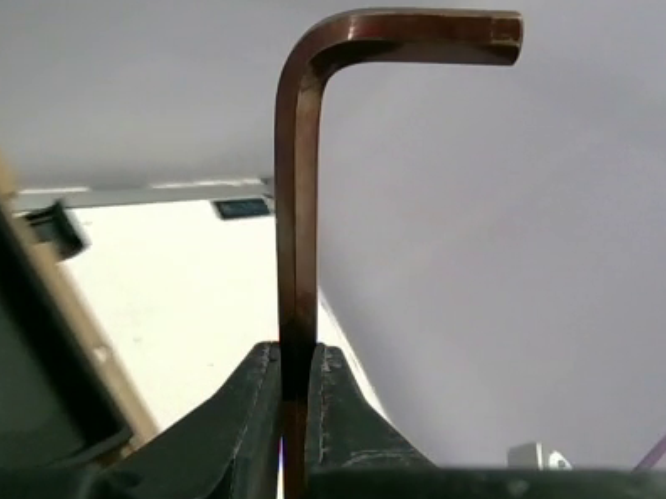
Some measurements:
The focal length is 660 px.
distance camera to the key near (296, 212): 0.12 m
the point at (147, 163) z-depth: 0.85 m
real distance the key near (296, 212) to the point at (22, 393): 0.45 m
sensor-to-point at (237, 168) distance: 1.00 m
